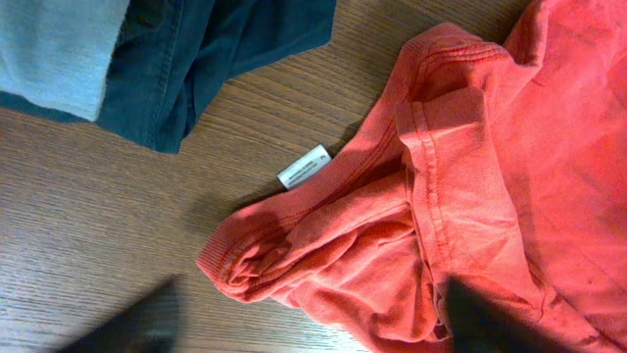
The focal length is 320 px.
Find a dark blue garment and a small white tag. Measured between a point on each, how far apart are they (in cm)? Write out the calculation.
Dark blue garment: at (192, 42), depth ≈ 13.9 cm
Small white tag: at (306, 167), depth ≈ 19.7 cm
Offset across the image ≈ 7.1 cm
Depth offset = 19.7 − 13.9 = 5.8 cm
Total distance = √(offset across the image² + depth offset²) = √(7.1² + 5.8²) = 9.2 cm
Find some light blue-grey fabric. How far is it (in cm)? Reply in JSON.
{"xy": [57, 32], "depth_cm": 9.8}
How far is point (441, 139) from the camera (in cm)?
16.0
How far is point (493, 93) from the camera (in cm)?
17.0
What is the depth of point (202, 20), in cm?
13.9
